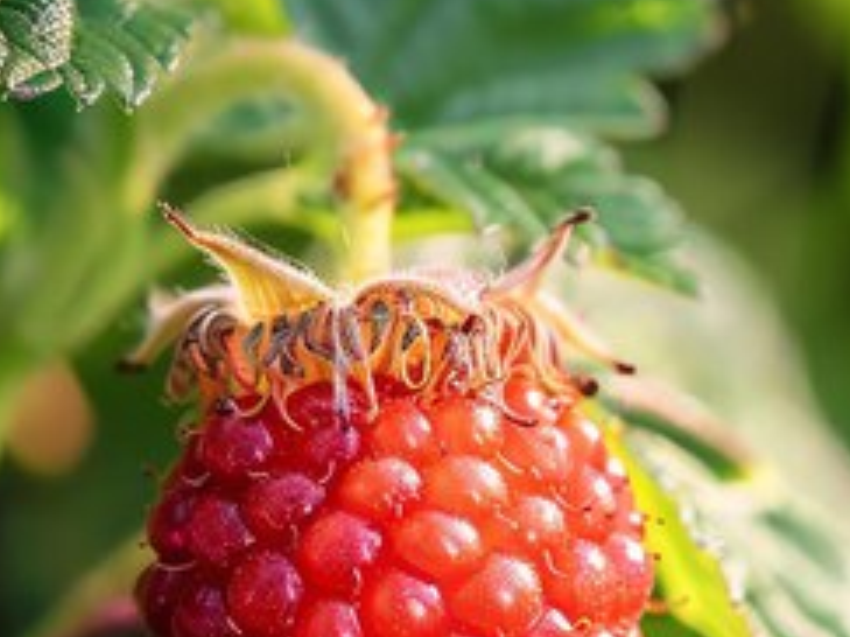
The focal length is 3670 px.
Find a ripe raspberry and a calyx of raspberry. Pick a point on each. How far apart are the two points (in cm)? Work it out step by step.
Ripe raspberry: pixel (397, 589), depth ≈ 13.0 cm
Calyx of raspberry: pixel (365, 327), depth ≈ 13.3 cm
Offset across the image ≈ 1.0 cm
Depth offset = 13.3 − 13.0 = 0.3 cm
Straight-line distance = √(offset across the image² + depth offset²) = √(1.0² + 0.3²) = 1.0 cm
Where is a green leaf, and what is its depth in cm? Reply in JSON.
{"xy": [823, 635], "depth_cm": 15.2}
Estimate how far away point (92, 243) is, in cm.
15.1
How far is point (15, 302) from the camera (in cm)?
15.3
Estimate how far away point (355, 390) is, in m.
0.133
